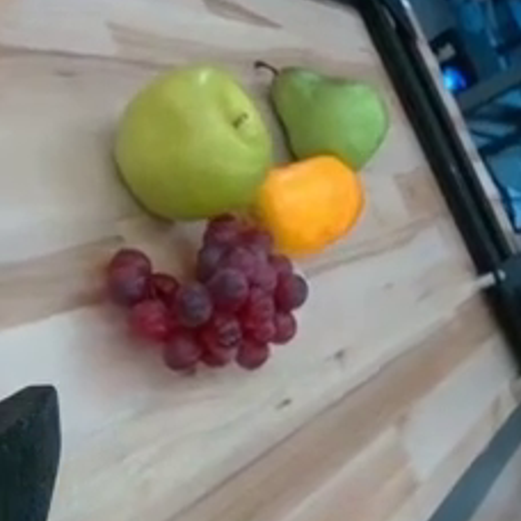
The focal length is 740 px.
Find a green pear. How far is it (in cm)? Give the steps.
Pixel: (332, 110)
Edge pixels: (275, 108), (387, 130)
Size in pixels = sqrt((387 - 275)^2 + (130 - 108)^2) = 114 px
Physical size: about 7.9 cm
Depth = focal length * physical size / size in pixels = 740 * 7.9 / 114 = 51.3 cm
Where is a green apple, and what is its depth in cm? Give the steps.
Pixel: (195, 145)
Edge pixels: (115, 142), (270, 142)
Size in pixels = 270 - 115 = 155 px
Physical size: about 7.8 cm
Depth = focal length * physical size / size in pixels = 740 * 7.8 / 155 = 37.2 cm
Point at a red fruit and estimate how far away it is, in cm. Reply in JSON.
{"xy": [149, 316], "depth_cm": 32.6}
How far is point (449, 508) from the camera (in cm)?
51.1
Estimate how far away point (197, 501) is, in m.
0.34
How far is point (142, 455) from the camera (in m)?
0.32
